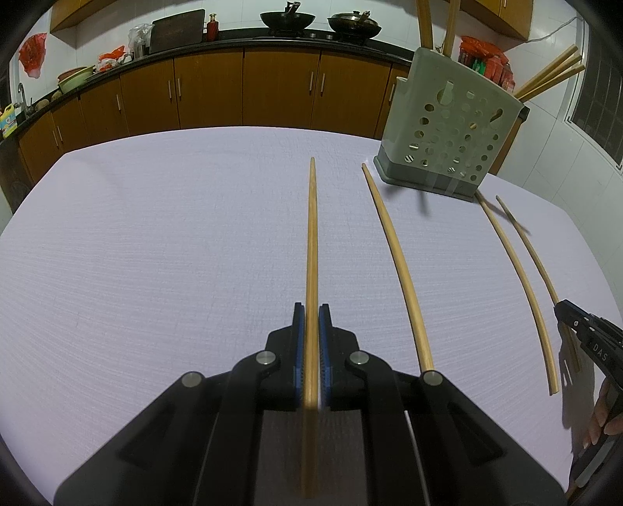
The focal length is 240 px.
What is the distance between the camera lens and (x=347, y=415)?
101 mm

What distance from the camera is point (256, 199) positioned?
0.642 feet

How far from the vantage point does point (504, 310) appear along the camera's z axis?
0.15 metres

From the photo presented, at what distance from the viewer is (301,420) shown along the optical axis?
0.320 feet

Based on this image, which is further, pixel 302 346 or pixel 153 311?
pixel 153 311

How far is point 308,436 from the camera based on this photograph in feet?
0.30

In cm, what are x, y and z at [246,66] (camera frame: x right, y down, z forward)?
(-32.5, -95.2, 90.2)

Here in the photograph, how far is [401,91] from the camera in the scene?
7.11 inches

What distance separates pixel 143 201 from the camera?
0.597 ft

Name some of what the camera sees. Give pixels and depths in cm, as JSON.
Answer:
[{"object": "chopstick", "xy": [312, 241], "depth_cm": 17.0}, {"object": "perforated grey holder", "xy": [448, 132], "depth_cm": 18.6}, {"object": "tabletop", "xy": [156, 253], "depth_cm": 14.9}]

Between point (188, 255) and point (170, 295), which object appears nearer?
point (170, 295)

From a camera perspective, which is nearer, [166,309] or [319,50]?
[166,309]

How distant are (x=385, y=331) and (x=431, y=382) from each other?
73 mm

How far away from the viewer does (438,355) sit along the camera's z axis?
0.412 feet

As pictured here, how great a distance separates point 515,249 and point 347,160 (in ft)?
0.76

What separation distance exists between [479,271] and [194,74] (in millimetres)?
1412

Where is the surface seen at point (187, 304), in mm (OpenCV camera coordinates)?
(-75, 30, 130)

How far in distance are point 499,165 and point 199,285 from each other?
219.1 cm
